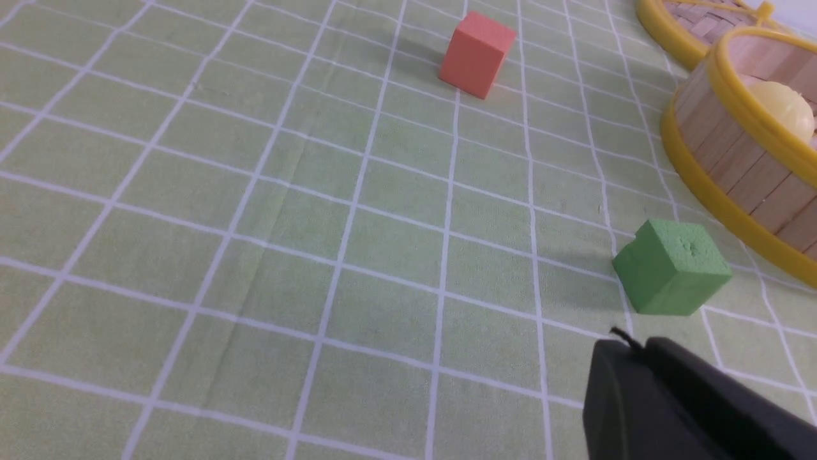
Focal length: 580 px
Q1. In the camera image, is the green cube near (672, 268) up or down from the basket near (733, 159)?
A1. down

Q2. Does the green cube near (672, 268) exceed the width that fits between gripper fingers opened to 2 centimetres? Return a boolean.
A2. true

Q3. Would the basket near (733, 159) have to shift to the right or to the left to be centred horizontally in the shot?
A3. left

